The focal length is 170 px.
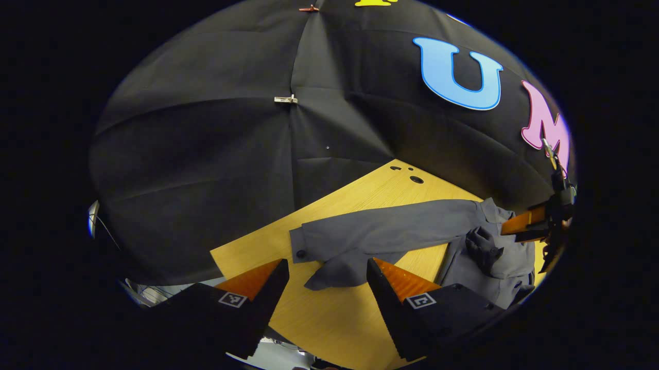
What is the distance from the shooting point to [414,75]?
0.376m

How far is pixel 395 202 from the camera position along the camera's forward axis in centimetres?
40.5

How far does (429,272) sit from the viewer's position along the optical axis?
8.51 inches

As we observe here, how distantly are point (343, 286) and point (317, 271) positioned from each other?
46mm

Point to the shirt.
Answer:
(494, 257)

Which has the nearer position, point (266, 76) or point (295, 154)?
point (266, 76)

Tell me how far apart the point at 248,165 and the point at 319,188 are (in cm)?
34.0

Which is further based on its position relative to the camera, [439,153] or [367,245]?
[439,153]

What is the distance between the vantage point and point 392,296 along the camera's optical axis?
80mm

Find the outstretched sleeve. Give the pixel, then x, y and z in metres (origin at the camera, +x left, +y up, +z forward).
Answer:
(381, 234), at (-0.098, -0.094, 0.290)

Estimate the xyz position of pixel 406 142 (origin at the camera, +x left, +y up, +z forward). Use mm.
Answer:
(-312, 217, 586)

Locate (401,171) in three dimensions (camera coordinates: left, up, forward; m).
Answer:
(-0.283, 0.083, 0.595)

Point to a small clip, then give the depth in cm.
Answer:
(285,99), 51.6 cm

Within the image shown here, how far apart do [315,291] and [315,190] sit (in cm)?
59.4

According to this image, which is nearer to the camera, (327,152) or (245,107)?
(245,107)

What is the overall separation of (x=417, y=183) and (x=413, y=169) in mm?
140

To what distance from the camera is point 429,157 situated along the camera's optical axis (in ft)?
1.815

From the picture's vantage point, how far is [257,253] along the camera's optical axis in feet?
0.743

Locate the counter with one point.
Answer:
(329, 318)

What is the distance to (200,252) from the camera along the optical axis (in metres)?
0.522

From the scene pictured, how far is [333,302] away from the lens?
0.561 ft
